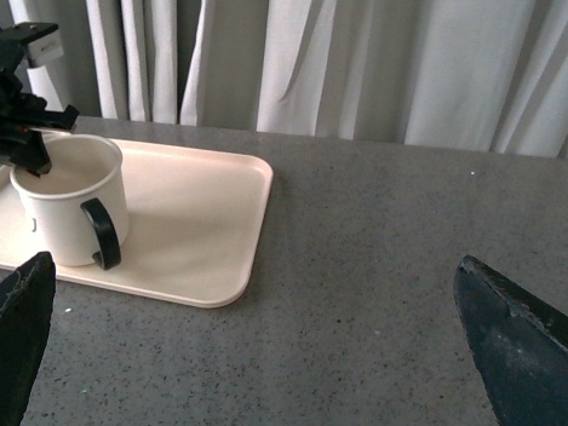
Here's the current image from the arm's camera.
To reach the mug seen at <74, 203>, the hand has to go left.
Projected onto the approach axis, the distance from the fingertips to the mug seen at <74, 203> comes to 23.8cm.
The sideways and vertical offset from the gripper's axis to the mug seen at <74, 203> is 12.1cm left and 15.2cm down.
